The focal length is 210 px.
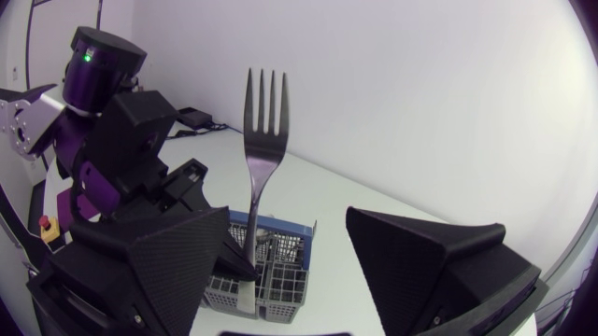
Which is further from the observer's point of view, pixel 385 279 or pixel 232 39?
pixel 232 39

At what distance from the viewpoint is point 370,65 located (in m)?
0.591

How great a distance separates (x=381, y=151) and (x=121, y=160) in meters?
0.709

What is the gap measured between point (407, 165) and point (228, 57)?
90.0cm

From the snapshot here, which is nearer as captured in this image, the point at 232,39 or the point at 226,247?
the point at 226,247

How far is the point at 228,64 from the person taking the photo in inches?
36.52

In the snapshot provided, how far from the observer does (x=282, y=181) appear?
71.4 cm

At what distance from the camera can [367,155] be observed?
708 mm

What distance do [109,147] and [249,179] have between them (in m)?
0.619

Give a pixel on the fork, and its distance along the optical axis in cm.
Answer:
(265,146), 12.1 cm

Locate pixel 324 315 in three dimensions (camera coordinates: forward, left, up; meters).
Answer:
(0.324, -0.066, -0.308)

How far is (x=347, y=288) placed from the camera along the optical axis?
0.381 m

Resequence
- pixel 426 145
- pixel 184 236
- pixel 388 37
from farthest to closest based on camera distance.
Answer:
pixel 426 145 > pixel 388 37 > pixel 184 236

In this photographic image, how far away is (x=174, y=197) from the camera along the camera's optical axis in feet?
0.419

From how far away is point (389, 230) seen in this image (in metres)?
0.068

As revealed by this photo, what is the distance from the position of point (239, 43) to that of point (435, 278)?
3.310 feet

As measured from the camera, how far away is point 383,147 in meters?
0.663

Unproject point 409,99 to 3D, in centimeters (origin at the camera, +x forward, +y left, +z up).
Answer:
(55.9, -36.4, 17.7)

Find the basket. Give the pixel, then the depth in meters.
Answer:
[271,266], 0.298 meters
